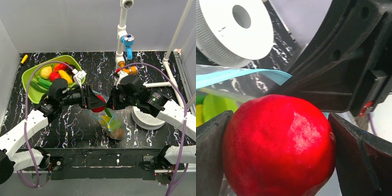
Prompt: Please find the distance between the red fruit at 278,145 and the gripper's fingertips.
Response: 5.3 cm

